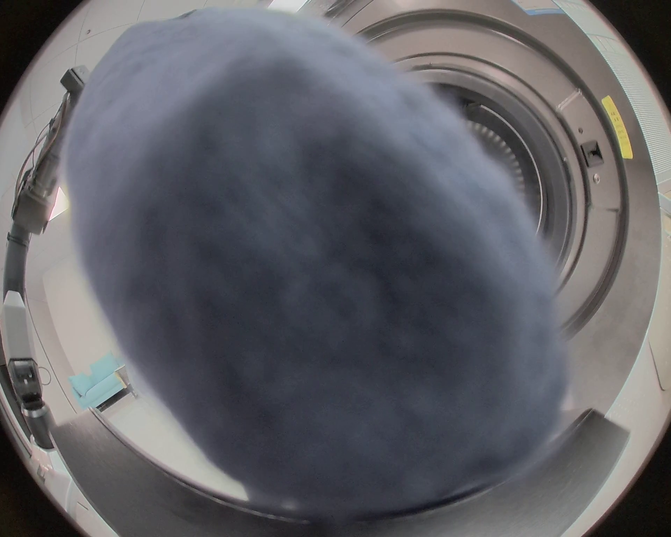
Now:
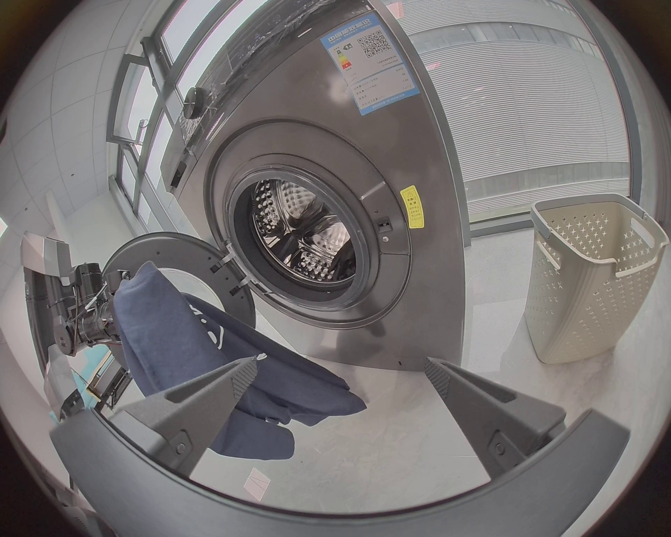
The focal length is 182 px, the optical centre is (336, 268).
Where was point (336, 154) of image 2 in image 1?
[513, 51]
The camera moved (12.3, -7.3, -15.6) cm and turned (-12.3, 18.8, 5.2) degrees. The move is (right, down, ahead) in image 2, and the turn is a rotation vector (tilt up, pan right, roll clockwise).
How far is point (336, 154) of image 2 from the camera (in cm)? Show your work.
In image 1: (513, 51)
Lens distortion: too large to triangulate
Estimated depth ≈ 20.2 cm
